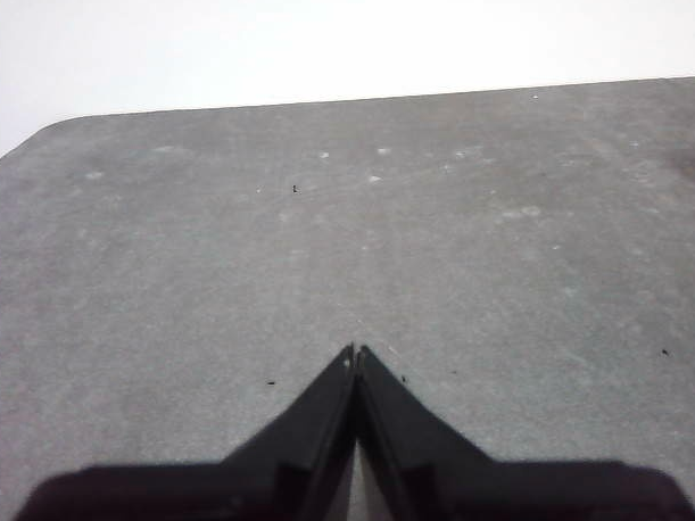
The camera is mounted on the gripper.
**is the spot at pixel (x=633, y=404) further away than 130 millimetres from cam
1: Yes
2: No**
1

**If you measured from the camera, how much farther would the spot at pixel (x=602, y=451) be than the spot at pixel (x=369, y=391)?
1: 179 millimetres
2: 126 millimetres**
2

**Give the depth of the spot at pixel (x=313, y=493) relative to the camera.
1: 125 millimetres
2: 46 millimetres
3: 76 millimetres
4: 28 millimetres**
3

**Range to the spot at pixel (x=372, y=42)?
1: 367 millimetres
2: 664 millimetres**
2

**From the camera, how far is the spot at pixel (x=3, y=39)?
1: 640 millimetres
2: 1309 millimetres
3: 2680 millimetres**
1

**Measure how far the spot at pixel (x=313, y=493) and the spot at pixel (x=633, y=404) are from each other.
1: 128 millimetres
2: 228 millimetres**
2

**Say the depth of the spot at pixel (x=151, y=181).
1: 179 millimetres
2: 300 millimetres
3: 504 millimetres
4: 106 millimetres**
3

